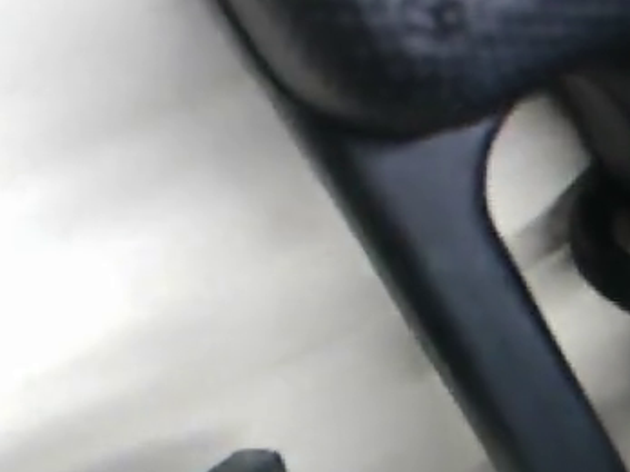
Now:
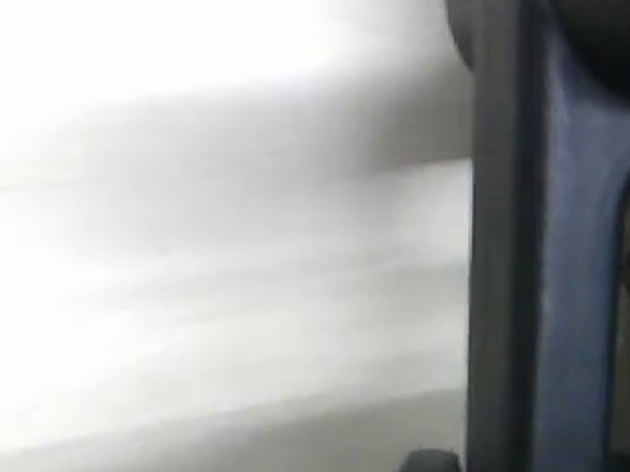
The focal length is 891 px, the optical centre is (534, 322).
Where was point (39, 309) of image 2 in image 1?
out of view
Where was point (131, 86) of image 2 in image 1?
out of view
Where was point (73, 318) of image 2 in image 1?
out of view
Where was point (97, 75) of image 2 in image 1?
out of view
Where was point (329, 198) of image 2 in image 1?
out of view
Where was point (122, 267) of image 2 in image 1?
out of view
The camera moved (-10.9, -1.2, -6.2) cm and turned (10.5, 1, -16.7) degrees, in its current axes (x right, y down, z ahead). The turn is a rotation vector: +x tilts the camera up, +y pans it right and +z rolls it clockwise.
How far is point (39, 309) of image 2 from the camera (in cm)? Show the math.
In image 1: out of view, so can't triangulate
Estimated depth ≈ 14.6 cm
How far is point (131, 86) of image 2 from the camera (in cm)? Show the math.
In image 1: out of view, so can't triangulate
Estimated depth ≈ 14.6 cm
